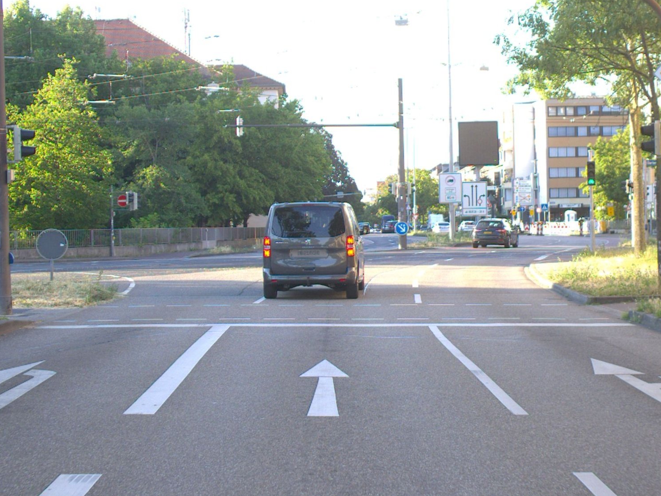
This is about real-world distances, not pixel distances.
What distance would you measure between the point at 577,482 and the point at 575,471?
0.39 meters

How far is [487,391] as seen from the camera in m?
14.0

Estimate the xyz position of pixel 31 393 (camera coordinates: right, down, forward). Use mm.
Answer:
(-2694, 1304, 13797)

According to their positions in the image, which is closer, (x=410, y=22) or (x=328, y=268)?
(x=328, y=268)

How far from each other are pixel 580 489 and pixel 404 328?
42.7 ft

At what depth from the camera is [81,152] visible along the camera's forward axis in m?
72.6

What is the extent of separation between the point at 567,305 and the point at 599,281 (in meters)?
4.81

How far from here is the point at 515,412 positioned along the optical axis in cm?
1242

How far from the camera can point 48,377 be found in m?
15.2

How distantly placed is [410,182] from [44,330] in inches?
1999

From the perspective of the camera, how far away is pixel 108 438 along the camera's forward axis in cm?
1101

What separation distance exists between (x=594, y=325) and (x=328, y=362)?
23.1ft

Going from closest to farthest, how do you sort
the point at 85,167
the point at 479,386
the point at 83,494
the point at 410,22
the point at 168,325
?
the point at 83,494, the point at 479,386, the point at 168,325, the point at 410,22, the point at 85,167

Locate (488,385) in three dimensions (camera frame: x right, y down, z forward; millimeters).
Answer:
(1499, 1299, 14478)

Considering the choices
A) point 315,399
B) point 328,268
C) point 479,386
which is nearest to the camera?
point 315,399

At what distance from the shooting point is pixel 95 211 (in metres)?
74.5

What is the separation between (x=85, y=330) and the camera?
21746mm

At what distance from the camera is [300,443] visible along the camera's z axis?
10.9m

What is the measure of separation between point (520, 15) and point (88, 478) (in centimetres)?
2100

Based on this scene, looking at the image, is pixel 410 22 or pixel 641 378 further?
pixel 410 22

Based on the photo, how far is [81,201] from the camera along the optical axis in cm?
7330

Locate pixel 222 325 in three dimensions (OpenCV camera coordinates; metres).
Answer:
(-1.58, 1.13, 22.50)

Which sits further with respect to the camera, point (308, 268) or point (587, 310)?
point (308, 268)
